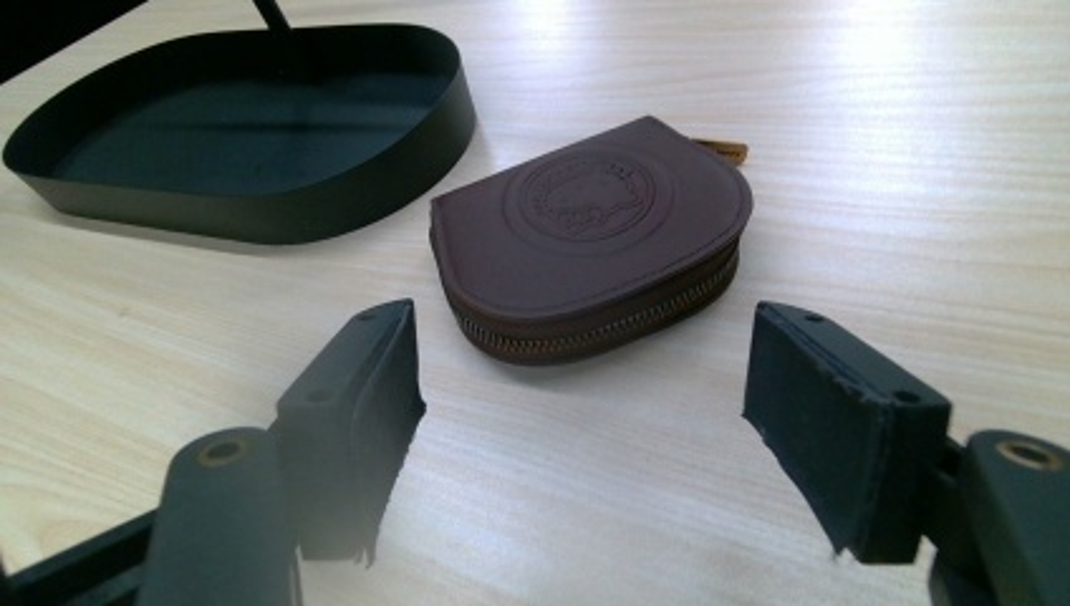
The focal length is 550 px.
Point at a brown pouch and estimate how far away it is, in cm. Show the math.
Location: (584, 243)
Endpoints: (451, 301), (747, 185)
Size in the image = √((747 − 451)² + (301 − 185)²) = 318 px
True size ≈ 10.6 cm
Distance from the camera = focal length × true size / size in the image = 550 × 10.6 / 318 = 18.3 cm
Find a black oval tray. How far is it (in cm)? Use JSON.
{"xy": [261, 137], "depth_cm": 32.2}
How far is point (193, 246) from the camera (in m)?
0.266
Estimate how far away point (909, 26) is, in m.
0.273
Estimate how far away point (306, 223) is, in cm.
24.2
